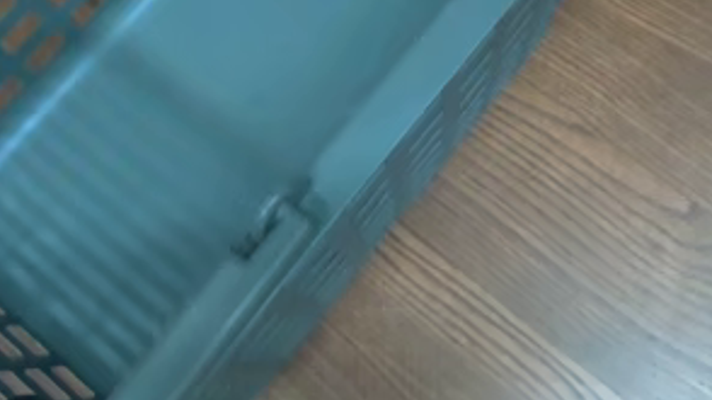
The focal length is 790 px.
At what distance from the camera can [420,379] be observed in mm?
467

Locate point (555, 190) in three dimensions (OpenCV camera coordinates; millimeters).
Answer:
(125, -6, 480)

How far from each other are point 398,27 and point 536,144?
11.6 centimetres

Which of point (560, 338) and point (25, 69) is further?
point (25, 69)

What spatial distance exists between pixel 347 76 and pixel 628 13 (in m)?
0.190

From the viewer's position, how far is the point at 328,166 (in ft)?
0.718

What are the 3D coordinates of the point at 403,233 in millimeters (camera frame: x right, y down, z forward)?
(30, 21, 489)

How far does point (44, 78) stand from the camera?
1.697 ft

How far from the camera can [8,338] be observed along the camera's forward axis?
1.494ft

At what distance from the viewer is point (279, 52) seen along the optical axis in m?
0.514

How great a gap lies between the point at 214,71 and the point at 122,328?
6.54 inches

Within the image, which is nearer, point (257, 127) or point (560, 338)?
point (560, 338)

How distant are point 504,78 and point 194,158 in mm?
198

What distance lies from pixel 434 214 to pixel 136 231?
181mm

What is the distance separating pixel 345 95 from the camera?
0.501 meters

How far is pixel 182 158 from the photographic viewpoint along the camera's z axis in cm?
50.6

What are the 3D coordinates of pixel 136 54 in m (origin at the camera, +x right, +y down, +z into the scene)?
(-0.139, -0.094, 0.526)

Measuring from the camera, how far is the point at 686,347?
44.5 cm

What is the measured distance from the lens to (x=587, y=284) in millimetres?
463

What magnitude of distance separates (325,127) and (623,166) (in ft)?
0.618
